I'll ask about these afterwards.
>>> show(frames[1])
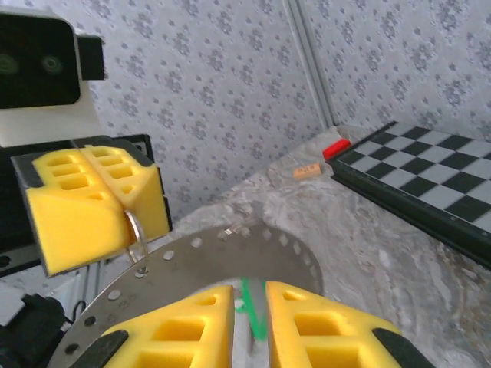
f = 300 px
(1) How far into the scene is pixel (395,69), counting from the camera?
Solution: Approx. 60.0 cm.
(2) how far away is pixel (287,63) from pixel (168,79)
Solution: Approx. 31.7 cm.
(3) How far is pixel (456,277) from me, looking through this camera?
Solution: Approx. 35.6 cm.
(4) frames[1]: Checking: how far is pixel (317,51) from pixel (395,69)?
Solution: Approx. 24.7 cm.
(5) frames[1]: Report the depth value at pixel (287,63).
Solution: Approx. 79.7 cm.
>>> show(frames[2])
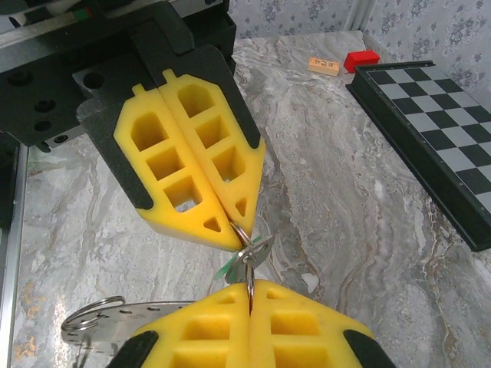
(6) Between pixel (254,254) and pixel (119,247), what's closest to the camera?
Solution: Pixel (254,254).
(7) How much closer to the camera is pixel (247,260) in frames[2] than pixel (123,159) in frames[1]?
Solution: 3.6 cm.
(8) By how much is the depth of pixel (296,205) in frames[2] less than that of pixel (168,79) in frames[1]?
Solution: 30.5 cm.
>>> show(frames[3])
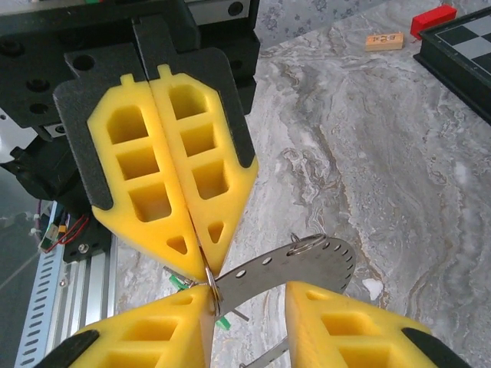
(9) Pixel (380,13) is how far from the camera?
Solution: Approx. 60.3 cm.
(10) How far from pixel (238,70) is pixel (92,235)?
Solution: Approx. 39.2 cm.
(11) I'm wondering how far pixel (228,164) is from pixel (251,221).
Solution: Approx. 30.1 cm.
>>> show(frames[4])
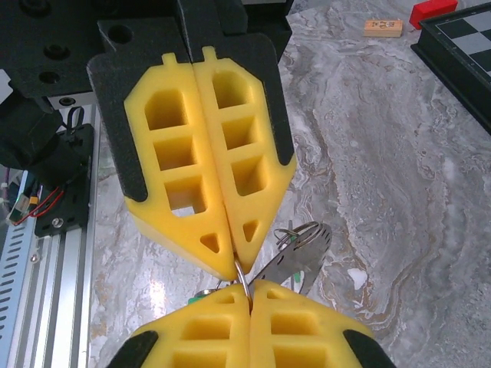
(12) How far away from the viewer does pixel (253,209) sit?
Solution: Approx. 8.7 cm.
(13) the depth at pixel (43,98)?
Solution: Approx. 10.8 cm.
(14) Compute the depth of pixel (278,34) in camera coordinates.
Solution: Approx. 12.1 cm.
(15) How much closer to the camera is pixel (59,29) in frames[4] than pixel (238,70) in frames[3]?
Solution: 5.4 cm.
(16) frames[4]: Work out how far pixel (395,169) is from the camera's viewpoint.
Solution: Approx. 36.9 cm.
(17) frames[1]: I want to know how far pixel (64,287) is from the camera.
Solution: Approx. 71.8 cm.
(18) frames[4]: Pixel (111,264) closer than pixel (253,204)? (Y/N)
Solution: N.
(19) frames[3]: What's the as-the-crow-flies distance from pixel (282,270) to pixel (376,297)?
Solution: Approx. 22.8 cm.
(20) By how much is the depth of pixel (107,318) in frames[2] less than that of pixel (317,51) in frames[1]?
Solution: 65.3 cm.
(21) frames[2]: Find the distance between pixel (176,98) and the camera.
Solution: Approx. 9.8 cm.
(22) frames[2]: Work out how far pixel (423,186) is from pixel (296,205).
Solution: Approx. 19.9 cm.
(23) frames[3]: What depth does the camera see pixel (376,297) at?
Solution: Approx. 29.7 cm.
